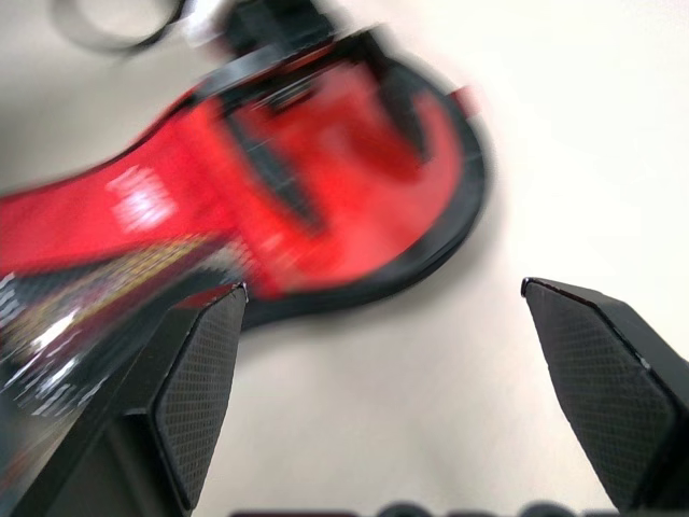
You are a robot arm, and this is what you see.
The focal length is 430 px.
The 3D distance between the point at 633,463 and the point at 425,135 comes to 20.0cm.
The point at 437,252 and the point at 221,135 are 12.5cm apart.
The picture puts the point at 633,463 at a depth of 6.6cm.
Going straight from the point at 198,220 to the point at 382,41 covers 13.6cm.
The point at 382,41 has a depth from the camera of 22.5cm.
